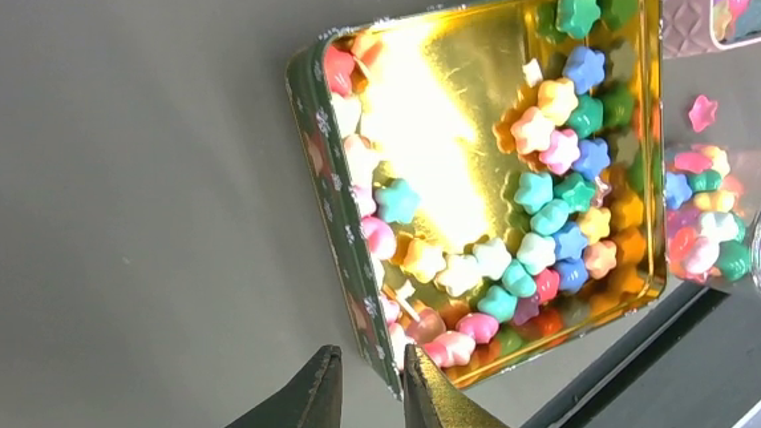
Is the gripper pointing at the green-walled gold tin located at (450,91) tightly enough, meaning within 2 inches? Answer yes or no.
Answer:
Yes
How far does the TCP still need to travel forward to reach the level of the green-walled gold tin located at (450,91)? Answer in inches. Number only.
Answer:
6.5
